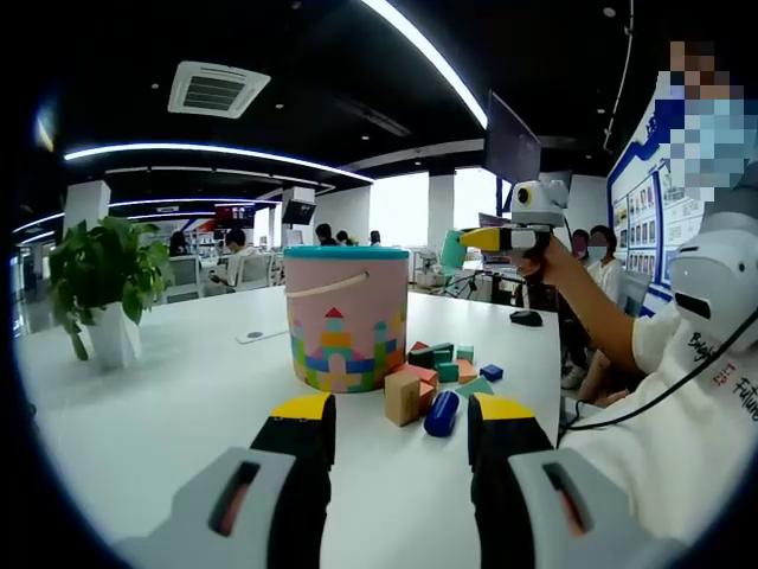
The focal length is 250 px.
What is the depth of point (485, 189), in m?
4.341
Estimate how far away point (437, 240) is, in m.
4.962
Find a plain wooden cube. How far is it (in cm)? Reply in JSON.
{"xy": [402, 396], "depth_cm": 25.8}
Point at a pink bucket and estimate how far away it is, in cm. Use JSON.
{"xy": [346, 318], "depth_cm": 31.2}
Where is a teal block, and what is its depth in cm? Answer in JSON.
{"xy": [454, 249], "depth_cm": 28.8}
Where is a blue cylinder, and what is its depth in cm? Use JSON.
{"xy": [442, 414], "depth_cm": 24.8}
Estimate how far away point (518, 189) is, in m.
0.318
